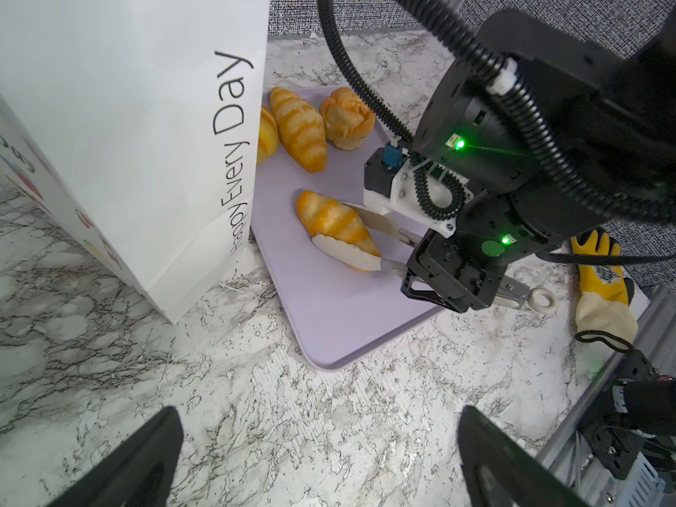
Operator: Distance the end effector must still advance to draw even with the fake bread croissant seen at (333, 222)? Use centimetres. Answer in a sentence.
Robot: The gripper's remaining advance to be level with the fake bread croissant seen at (333, 222) is 26.8 cm.
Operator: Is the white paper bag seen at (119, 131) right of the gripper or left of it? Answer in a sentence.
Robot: Relative to the end effector, the white paper bag seen at (119, 131) falls on the left.
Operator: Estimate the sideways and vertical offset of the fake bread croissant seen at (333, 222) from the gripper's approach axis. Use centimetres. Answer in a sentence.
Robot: Aligning the claw with the fake bread croissant seen at (333, 222) in the end effector's frame takes 2.5 cm right and 3.0 cm down.
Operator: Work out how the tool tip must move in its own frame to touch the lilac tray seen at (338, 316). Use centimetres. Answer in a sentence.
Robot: The fingertips will meet the lilac tray seen at (338, 316) after a gripper-frame move of 2.9 cm right, 12.1 cm down and 21.3 cm forward.
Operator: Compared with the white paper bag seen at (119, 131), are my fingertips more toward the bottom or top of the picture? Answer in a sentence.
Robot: The fingertips are nearer the bottom of the picture than the white paper bag seen at (119, 131).
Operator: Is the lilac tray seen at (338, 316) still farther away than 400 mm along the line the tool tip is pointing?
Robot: no
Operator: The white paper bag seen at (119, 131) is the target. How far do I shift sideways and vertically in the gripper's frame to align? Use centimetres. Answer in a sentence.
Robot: In the tool frame, pointing the fingers straight at the white paper bag seen at (119, 131) calls for a shift of 7.3 cm left and 8.0 cm up.
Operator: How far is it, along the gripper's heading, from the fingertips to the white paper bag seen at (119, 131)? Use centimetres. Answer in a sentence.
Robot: Depth-wise, along the approach, the white paper bag seen at (119, 131) lies in front of the fingers by 5.5 cm.
